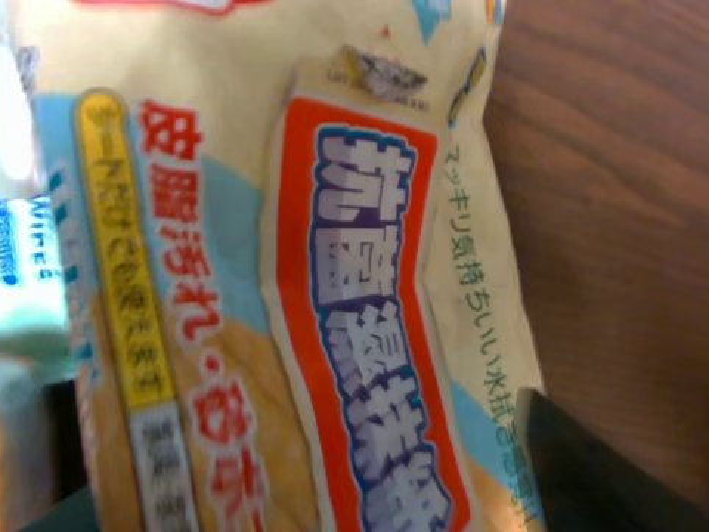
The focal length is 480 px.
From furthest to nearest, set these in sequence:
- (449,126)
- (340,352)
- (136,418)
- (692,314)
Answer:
(692,314) → (449,126) → (340,352) → (136,418)

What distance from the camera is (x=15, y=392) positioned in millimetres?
92

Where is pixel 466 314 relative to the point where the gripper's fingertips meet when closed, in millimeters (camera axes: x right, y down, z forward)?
(25, -23, 16)

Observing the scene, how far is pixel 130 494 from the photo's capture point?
0.173 ft

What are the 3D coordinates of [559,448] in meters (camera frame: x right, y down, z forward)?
(0.032, 0.028, 0.074)

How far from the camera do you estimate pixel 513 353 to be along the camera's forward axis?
12.0 centimetres

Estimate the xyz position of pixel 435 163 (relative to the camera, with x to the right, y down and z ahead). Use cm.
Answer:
(1.7, -2.1, 9.9)

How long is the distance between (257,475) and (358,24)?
7.1 cm

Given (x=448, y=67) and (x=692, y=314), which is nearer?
(x=448, y=67)

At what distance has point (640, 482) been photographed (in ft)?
0.204

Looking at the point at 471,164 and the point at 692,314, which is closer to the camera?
the point at 471,164

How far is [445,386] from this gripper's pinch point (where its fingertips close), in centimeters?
2.1

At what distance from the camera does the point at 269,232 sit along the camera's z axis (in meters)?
0.070

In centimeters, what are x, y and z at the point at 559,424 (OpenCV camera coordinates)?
(3.4, 2.6, 7.8)

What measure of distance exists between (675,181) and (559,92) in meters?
0.056

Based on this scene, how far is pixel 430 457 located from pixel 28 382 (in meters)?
0.081

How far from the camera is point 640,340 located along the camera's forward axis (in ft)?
0.532

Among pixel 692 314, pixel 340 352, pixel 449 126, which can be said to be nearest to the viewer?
pixel 340 352

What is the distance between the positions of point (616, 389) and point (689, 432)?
3.2 centimetres

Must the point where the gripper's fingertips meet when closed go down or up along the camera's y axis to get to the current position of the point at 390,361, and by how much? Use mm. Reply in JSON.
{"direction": "up", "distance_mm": 17}

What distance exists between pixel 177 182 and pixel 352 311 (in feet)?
0.117

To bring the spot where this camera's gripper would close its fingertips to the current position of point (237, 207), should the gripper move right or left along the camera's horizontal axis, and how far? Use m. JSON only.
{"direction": "left", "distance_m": 0.017}

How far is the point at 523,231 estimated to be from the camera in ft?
0.519

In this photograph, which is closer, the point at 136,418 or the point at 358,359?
the point at 136,418

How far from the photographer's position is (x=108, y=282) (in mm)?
55

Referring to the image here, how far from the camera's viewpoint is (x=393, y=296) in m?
0.091

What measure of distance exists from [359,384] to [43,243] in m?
0.070
